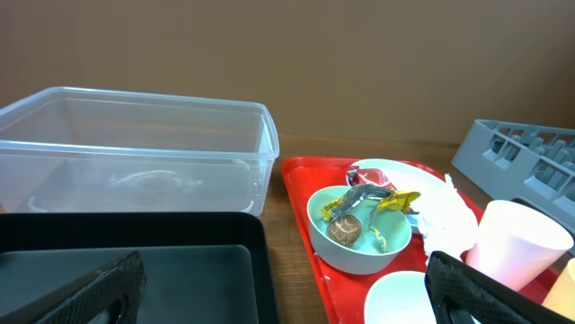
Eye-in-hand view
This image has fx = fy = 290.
Depth of the spot at pixel (98, 299) from the viewer? I need it in centimetres.
=> 7.3
Where in the image do you see a yellow wrapper, and how far from the camera (in centimetres)?
=> (395, 200), 33.0cm
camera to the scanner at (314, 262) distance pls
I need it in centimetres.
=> Not in this picture.
